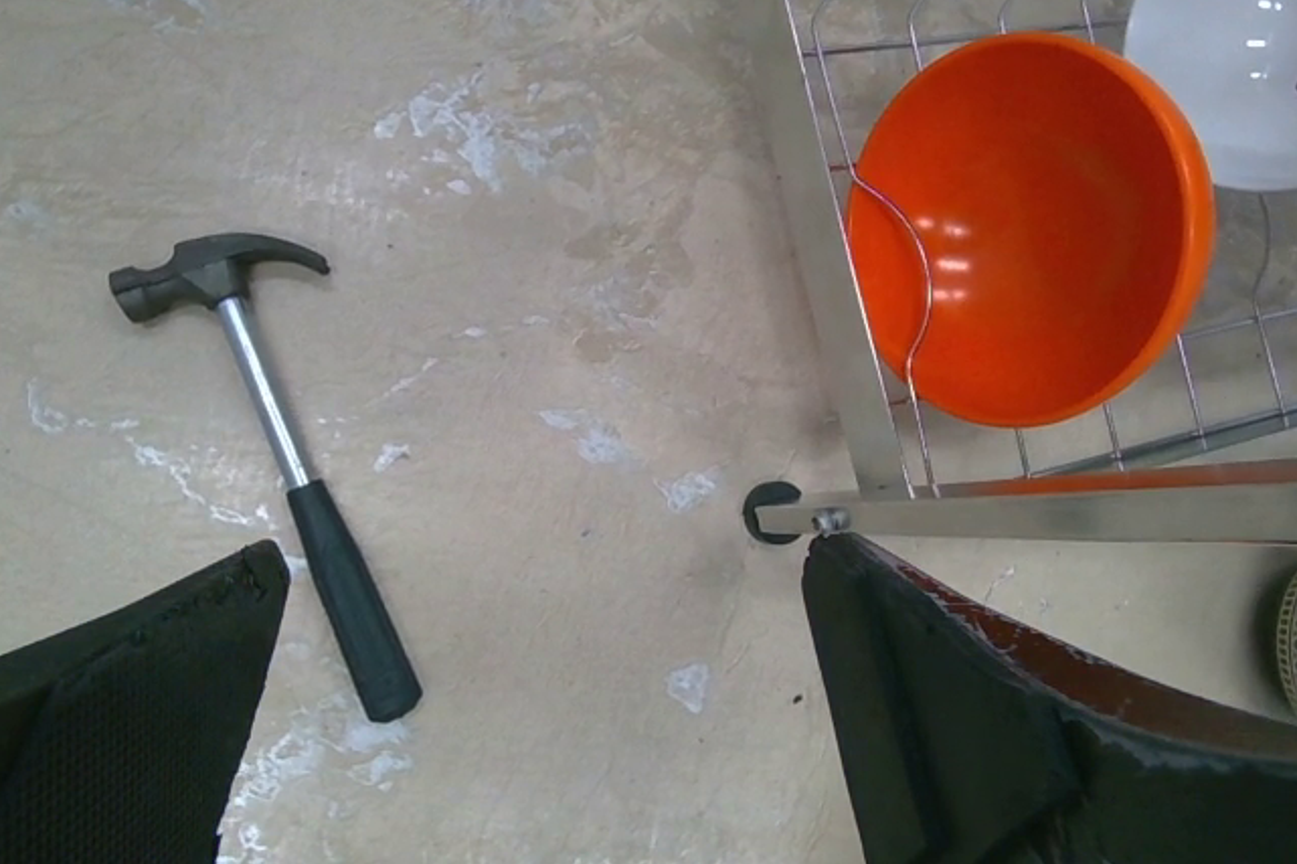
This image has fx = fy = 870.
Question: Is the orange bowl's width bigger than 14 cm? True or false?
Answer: False.

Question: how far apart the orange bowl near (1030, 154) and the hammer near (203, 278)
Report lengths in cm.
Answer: Around 25.5 cm.

